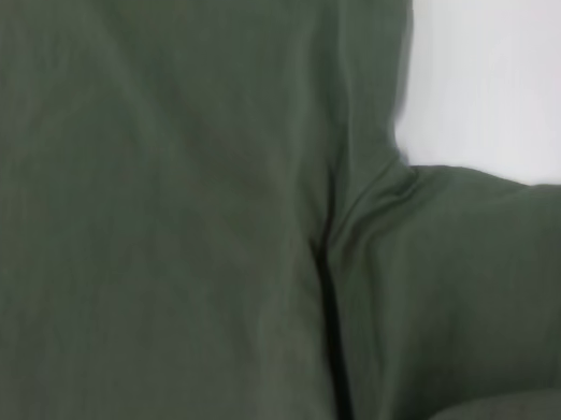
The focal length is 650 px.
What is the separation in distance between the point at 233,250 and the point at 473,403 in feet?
0.358

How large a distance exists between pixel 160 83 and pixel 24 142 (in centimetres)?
8.8

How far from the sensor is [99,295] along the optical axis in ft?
0.955

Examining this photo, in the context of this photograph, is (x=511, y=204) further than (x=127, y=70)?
No

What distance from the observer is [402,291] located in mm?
232

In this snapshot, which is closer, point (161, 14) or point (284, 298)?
point (284, 298)

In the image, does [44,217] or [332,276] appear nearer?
[332,276]

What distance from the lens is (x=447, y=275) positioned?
0.753ft

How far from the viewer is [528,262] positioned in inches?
8.74

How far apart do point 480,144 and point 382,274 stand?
62mm

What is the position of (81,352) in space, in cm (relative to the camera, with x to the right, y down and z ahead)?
(-8.7, 6.2, 28.3)

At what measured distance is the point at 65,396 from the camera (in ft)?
0.912

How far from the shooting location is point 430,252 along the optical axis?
233 millimetres

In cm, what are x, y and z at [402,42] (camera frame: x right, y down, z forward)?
(5.1, -7.0, 27.3)

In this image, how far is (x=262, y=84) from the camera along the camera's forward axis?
29.8 cm

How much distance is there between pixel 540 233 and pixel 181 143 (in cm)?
16.2

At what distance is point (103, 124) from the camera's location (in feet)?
1.090
